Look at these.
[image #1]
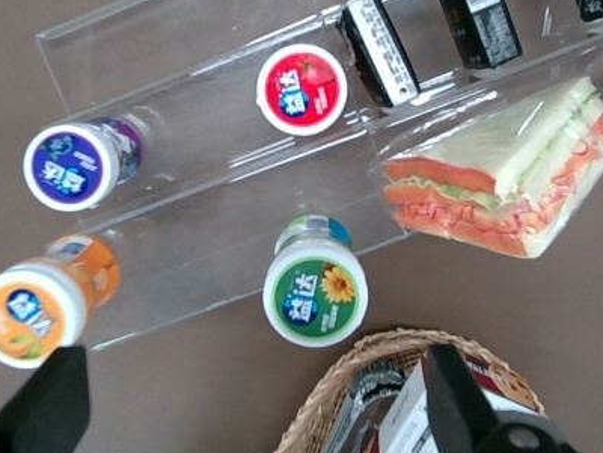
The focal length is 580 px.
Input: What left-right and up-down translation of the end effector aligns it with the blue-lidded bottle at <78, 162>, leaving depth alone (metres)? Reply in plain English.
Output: Aligning the claw with the blue-lidded bottle at <78, 162> in the gripper frame takes 0.13 m to the left and 0.02 m up.
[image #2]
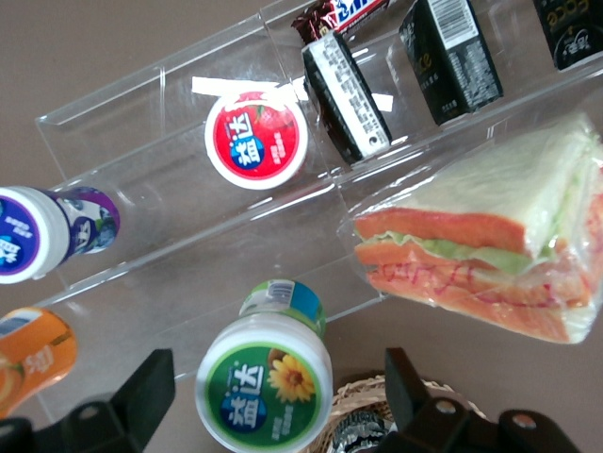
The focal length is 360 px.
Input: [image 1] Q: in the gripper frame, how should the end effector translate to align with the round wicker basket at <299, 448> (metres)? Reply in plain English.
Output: The in-plane displacement between the gripper axis and the round wicker basket at <299, 448> amounts to 0.01 m to the right and 0.26 m down.
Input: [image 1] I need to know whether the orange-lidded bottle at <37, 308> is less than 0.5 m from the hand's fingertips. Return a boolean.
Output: True
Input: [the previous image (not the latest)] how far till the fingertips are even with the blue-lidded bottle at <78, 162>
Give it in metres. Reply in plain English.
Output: The remaining forward travel before the fingers are even with the blue-lidded bottle at <78, 162> is 0.20 m.
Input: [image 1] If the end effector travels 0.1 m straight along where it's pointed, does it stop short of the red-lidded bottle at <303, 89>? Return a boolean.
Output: True
